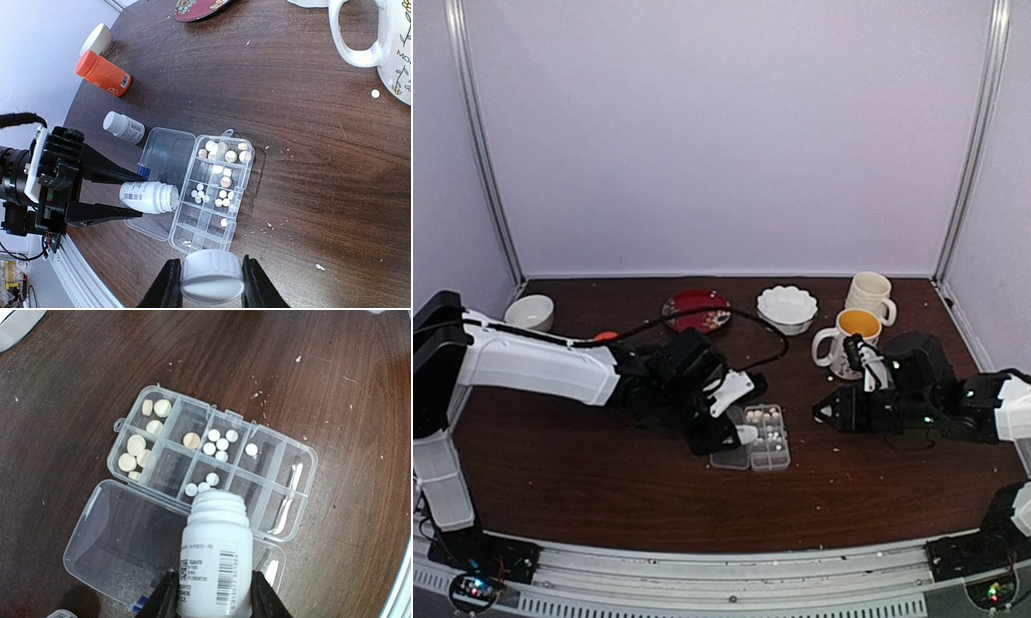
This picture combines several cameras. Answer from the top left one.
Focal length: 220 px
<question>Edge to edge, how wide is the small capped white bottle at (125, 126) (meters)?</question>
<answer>My estimate is 0.033 meters.</answer>
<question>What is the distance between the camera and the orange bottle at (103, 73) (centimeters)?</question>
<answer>It's roughly 34.7 centimeters from the lens.</answer>
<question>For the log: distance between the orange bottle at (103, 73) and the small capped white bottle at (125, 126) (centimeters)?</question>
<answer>It's about 14.0 centimeters.</answer>
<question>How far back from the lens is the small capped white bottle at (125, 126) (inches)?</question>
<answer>Roughly 11.5 inches.</answer>
